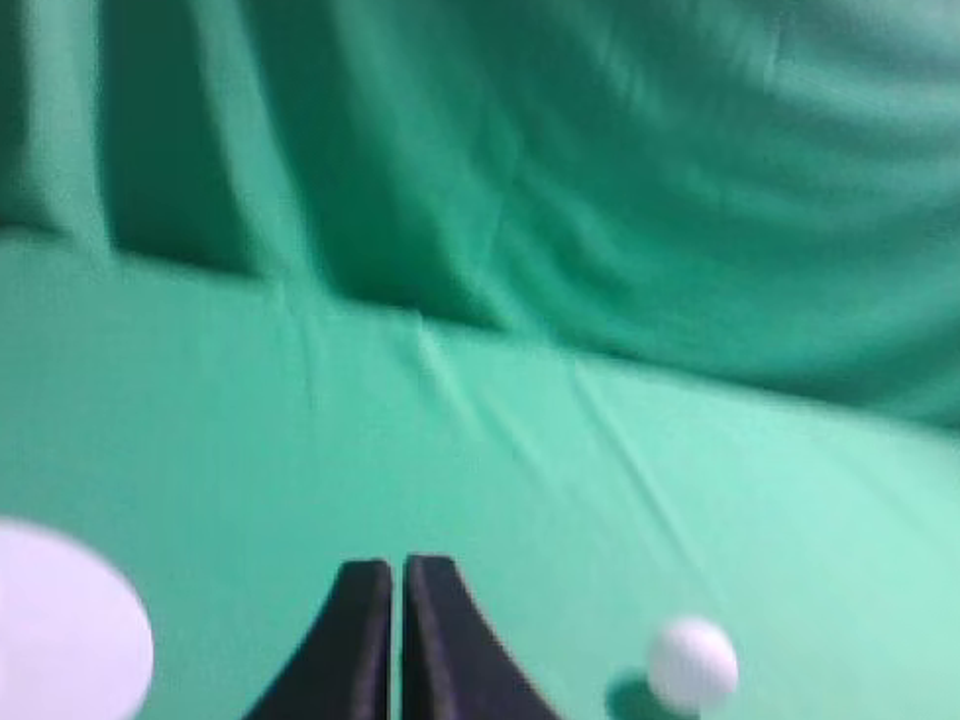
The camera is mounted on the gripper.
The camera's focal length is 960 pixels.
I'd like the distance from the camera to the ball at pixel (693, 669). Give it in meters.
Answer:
0.419 meters
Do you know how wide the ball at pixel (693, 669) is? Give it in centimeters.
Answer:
3.9 centimeters
